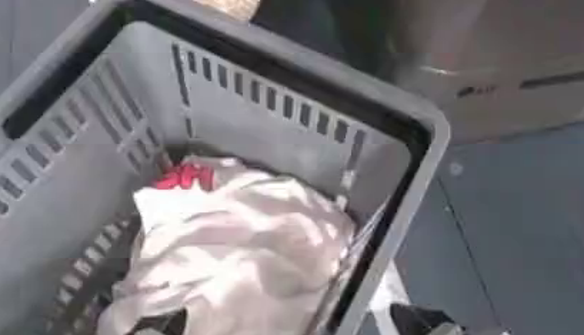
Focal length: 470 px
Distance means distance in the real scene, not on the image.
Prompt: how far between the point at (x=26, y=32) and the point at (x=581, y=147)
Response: 847 mm

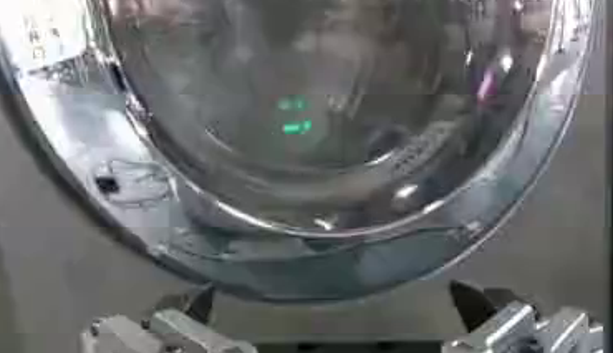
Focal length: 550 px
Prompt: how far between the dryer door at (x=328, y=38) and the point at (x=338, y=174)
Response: 130 mm

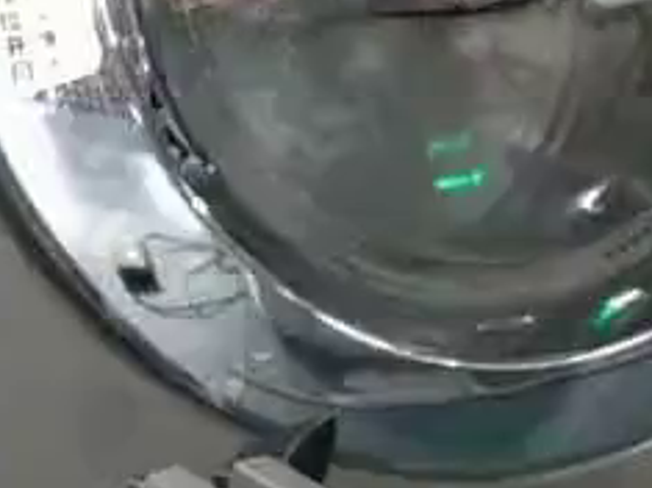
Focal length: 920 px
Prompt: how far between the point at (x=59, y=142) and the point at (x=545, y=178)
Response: 255 mm

